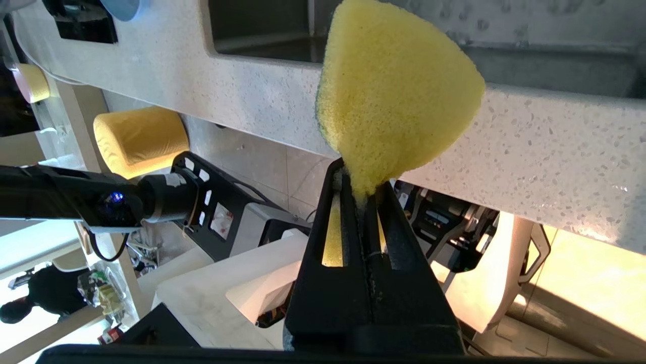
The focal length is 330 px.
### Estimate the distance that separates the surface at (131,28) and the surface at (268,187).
distance from the surface at (131,28) to the surface at (268,187) is roughly 1322 millimeters

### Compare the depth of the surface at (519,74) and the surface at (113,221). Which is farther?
Checking the surface at (519,74) against the surface at (113,221), the farther from the camera turns out to be the surface at (113,221).

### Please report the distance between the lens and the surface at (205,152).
The estimated depth of the surface at (205,152) from the camera is 2147 millimeters.

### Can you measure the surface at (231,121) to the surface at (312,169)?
The distance of the surface at (231,121) from the surface at (312,169) is about 1132 millimeters.

